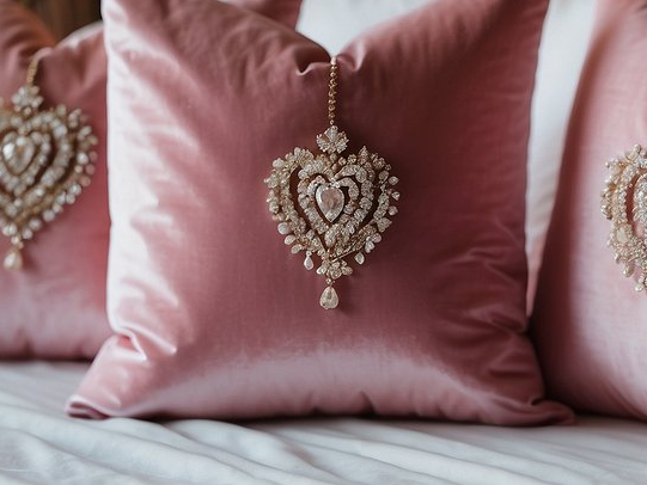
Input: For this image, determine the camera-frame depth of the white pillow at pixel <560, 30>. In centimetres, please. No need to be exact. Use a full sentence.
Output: The camera is separated from the white pillow at pixel <560, 30> by 243 cm.
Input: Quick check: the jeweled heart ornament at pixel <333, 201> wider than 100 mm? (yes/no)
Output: Yes
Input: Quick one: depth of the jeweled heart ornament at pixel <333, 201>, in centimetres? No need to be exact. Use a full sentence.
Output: The estimated depth of the jeweled heart ornament at pixel <333, 201> from the camera is 201 cm.
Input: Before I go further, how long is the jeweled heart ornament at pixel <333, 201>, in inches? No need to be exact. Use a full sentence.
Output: In the real world, the longest dimension of the jeweled heart ornament at pixel <333, 201> is about 10 in.
